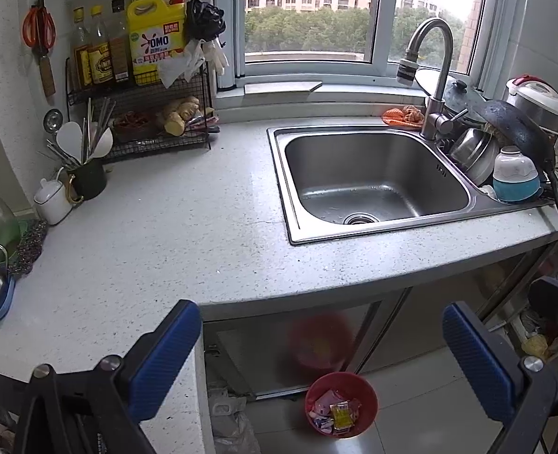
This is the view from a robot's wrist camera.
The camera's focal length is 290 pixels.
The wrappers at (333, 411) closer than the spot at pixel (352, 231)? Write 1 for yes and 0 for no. 0
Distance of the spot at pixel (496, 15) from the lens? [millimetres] 576
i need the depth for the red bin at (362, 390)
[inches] 29.6
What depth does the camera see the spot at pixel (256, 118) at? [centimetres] 74.5
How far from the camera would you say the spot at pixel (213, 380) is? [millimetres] 615
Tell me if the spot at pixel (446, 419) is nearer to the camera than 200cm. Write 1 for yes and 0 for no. 1
